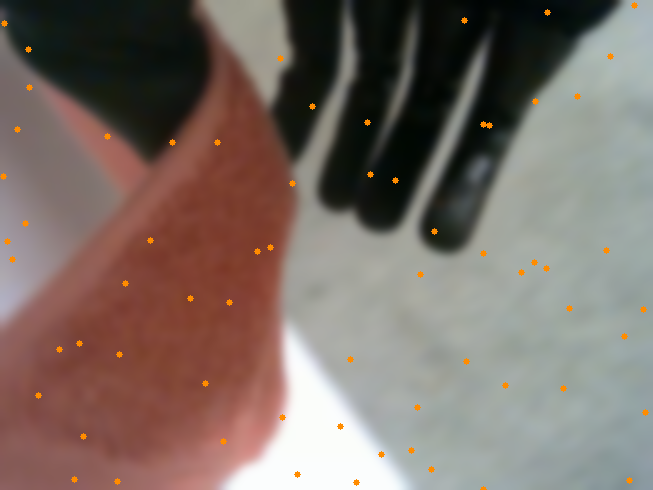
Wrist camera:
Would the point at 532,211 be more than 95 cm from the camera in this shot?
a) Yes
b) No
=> b)
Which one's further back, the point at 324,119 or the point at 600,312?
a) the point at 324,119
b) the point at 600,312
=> a)
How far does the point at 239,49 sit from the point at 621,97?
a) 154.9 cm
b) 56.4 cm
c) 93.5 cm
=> b)
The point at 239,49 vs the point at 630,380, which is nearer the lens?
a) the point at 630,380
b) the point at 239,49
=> a)
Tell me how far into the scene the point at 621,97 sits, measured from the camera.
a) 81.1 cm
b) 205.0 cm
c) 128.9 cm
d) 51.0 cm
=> d)
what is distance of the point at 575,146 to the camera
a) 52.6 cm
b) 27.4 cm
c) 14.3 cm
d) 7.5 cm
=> a)
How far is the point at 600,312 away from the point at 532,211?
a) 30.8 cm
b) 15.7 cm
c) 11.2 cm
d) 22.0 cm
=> b)
